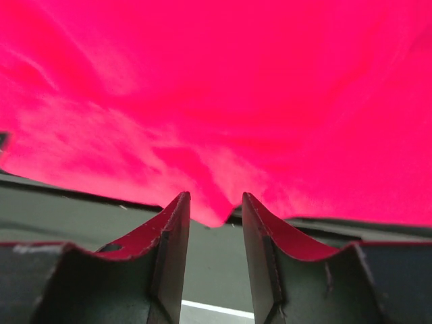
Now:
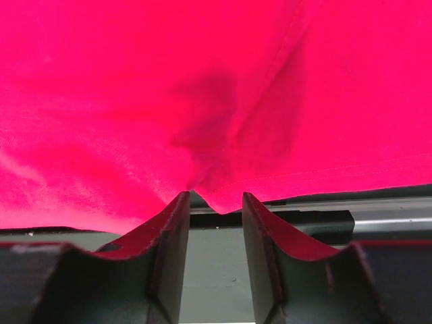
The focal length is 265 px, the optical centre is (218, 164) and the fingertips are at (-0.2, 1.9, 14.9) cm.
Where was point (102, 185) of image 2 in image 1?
[197, 182]
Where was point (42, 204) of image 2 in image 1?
[157, 186]
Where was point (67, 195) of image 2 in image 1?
[175, 184]
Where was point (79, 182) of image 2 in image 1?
[185, 177]
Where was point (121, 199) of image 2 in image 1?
[205, 195]
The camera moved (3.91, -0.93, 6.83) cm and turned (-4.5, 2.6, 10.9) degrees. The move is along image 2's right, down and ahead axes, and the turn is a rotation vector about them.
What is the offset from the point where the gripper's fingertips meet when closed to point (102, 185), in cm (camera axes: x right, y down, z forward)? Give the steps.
In image 1: (197, 182)
Lens distortion: small
Corrected for the turn = (197, 182) rotated by (4.5, -2.6, -10.9) degrees = (187, 166)
Parallax in x = 187 - 102 = 85 px
Pixels from centre = 187 - 218 = -31 px
Depth = (focal length * move right - pixels from centre * move ahead) / parallax = (265 * 3.91 - (-31) * 6.83) / 85 = (1036.15 - (-211.73)) / 85 = 1247.88 / 85 = 14.7 cm
Right of the camera = (x - centre x) * depth / focal length = (102 - 218) * 14.7 / 265 = -6.4 cm
Down from the camera = (y - centre y) * depth / focal length = (185 - 164) * 14.7 / 265 = 1.2 cm
Offset = (right, down, depth) - fingertips = (-6.4, 1.2, 14.7) - (-0.2, 1.9, 14.9) = (-6.2, -0.7, -0.2) cm
Between the fingers? no
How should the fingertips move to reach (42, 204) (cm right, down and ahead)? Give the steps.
In image 1: (157, 186)
Lens distortion: small
Corrected for the turn = (157, 186) rotated by (4.5, -2.6, -10.9) degrees = (148, 178)
Parallax in x = 148 - 42 = 106 px
Pixels from centre = 148 - 218 = -70 px
Depth = (focal length * move right - pixels from centre * move ahead) / parallax = (265 * 3.91 - (-70) * 6.83) / 106 = (1036.15 - (-478.1)) / 106 = 1514.25 / 106 = 14.3 cm
Right of the camera = (x - centre x) * depth / focal length = (42 - 218) * 14.3 / 265 = -9.5 cm
Down from the camera = (y - centre y) * depth / focal length = (204 - 164) * 14.3 / 265 = 2.2 cm
Offset = (right, down, depth) - fingertips = (-9.5, 2.2, 14.3) - (-0.2, 1.9, 14.9) = (-9.3, 0.3, -0.6) cm
Between the fingers? no
